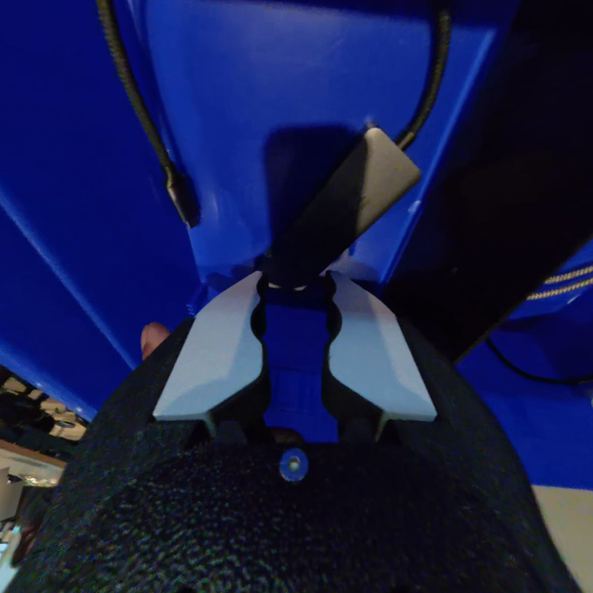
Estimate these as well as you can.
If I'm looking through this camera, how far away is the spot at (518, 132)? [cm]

7.3

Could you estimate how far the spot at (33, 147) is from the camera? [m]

0.070

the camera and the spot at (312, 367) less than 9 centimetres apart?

no

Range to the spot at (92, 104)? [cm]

8.4

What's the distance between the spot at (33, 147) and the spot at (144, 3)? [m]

0.068

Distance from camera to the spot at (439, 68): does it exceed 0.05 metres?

yes

